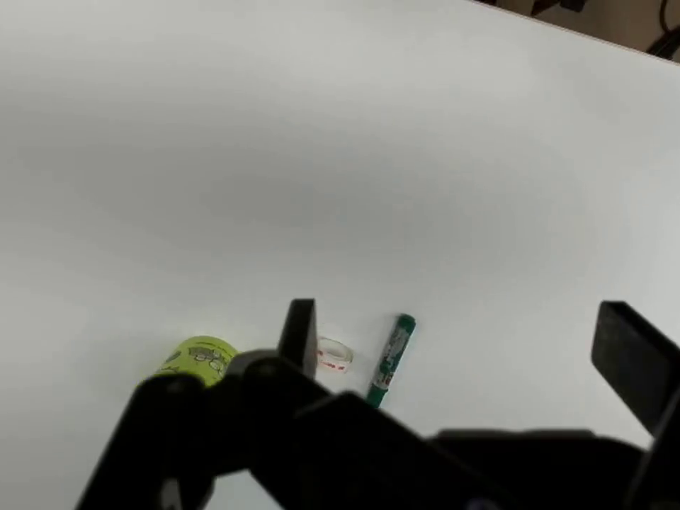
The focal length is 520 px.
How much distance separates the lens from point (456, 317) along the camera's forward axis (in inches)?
21.92

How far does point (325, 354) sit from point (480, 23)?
0.362 meters

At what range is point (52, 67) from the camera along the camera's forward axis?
1.643ft

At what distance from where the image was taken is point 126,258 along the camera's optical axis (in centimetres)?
55.2

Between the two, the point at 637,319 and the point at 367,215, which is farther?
the point at 367,215

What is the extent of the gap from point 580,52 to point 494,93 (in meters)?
0.087

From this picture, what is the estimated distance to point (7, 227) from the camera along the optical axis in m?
0.546

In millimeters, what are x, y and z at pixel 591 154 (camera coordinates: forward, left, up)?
(504, -248, 100)

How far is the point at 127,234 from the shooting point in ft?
1.786

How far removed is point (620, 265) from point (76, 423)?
0.630 metres

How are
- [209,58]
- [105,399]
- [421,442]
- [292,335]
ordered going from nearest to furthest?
1. [421,442]
2. [292,335]
3. [209,58]
4. [105,399]

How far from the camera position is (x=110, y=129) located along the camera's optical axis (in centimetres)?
51.5

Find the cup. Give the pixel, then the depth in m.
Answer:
(199,356), 0.528 m

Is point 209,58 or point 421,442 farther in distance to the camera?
point 209,58

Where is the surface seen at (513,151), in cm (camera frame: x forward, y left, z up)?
(50.6, -17.2, 10.2)

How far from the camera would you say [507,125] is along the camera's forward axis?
0.500m

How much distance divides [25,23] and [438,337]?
50.4 centimetres

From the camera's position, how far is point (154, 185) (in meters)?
0.529
